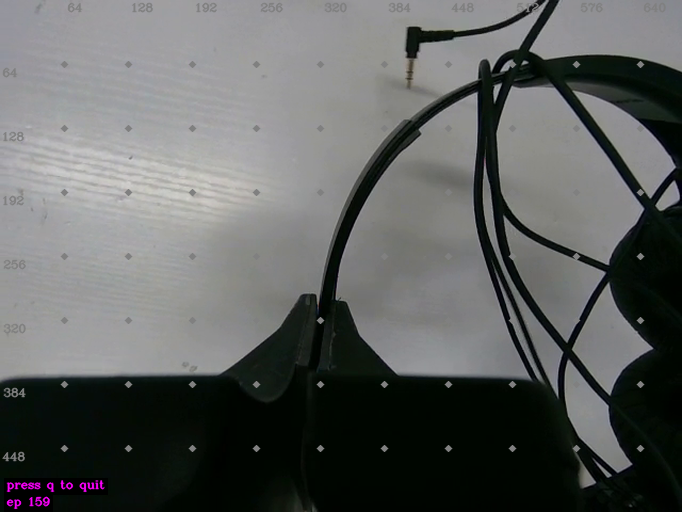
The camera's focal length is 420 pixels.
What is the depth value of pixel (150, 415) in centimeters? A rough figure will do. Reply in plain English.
It's roughly 3 centimetres from the lens.
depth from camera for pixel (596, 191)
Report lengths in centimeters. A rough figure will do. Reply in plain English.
It's roughly 31 centimetres from the lens.
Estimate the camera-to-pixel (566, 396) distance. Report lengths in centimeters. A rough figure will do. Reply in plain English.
Roughly 32 centimetres from the viewpoint.
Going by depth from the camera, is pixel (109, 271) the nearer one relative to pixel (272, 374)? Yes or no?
No.
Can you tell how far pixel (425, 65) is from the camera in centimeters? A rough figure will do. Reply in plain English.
Approximately 27 centimetres.
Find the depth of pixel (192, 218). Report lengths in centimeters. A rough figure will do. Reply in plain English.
About 24 centimetres from the camera.
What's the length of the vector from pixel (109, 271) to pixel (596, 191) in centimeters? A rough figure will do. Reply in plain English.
Roughly 33 centimetres.
